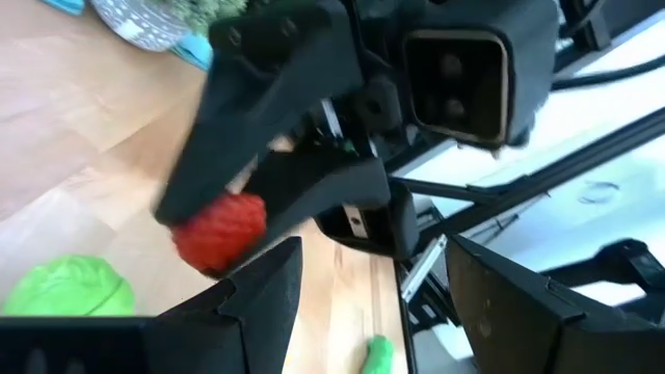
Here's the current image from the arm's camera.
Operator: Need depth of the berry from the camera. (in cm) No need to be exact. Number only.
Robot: 10
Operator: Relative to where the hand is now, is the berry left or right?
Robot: left
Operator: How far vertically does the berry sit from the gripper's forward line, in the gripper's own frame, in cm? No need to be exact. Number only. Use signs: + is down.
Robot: -1
